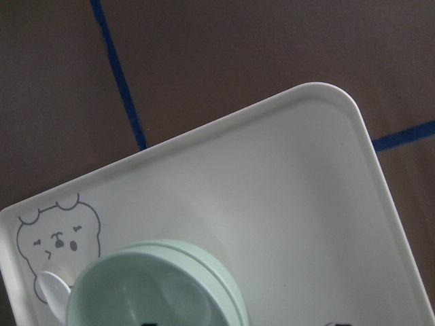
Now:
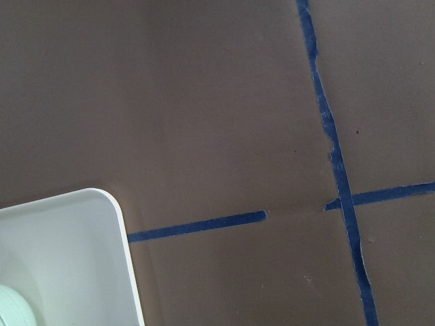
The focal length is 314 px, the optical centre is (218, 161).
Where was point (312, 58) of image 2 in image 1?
out of view
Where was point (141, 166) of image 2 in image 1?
[377, 42]
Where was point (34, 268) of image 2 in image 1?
[217, 214]
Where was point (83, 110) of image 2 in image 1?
out of view
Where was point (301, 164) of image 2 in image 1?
out of view
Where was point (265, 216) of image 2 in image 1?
out of view
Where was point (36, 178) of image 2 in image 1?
[206, 95]
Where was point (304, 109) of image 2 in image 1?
out of view
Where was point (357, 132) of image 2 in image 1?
out of view
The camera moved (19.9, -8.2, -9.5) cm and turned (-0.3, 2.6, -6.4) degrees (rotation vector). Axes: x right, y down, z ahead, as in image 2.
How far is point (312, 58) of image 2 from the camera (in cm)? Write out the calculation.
Same point in image 1: out of view, so can't triangulate
Depth by eye ≈ 28.5 cm
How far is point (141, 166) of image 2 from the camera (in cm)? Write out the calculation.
Same point in image 1: (377, 42)
Lens distortion: small
With the camera's turn undone = (377, 42) rotated by (0.3, -2.6, 6.4) degrees = (372, 60)
Disparity in x = 372 - 141 = 231 px
Pixels from centre = 372 - 218 = 154 px
Depth = (focal length * move right - pixels from centre * move ahead) / disparity = (314 * 19.9 - 154 * (-9.5)) / 231 = (6248.6 - (-1463)) / 231 = 7711.6 / 231 = 33.4 cm
